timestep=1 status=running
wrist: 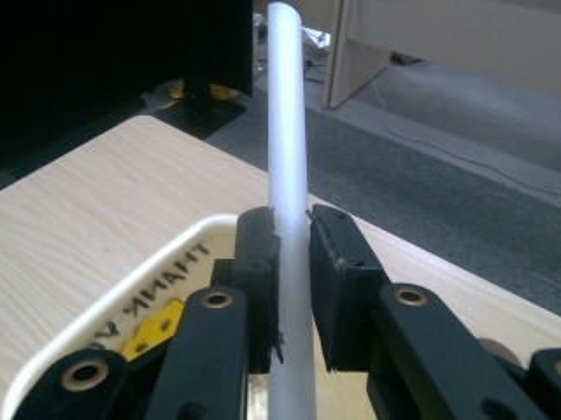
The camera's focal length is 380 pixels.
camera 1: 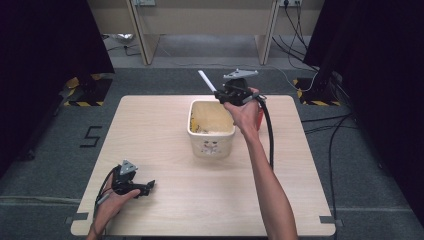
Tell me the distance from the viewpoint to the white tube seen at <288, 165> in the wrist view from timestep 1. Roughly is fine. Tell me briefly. Looks like 114 millimetres.
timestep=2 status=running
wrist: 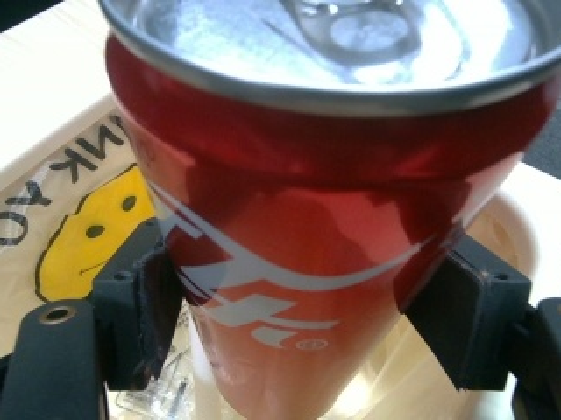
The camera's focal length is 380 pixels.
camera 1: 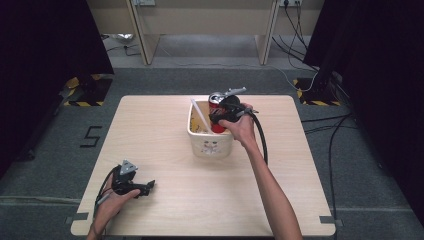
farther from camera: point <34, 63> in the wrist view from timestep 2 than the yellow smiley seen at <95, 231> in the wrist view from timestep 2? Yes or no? Yes.
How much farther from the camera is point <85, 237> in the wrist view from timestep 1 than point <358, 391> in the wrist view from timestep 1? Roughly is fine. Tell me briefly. Approximately 97 millimetres.
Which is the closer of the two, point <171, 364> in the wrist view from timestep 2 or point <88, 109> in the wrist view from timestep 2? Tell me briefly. Point <88, 109> in the wrist view from timestep 2 is closer to the camera.
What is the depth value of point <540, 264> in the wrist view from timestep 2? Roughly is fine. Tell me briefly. 106 millimetres from the camera.
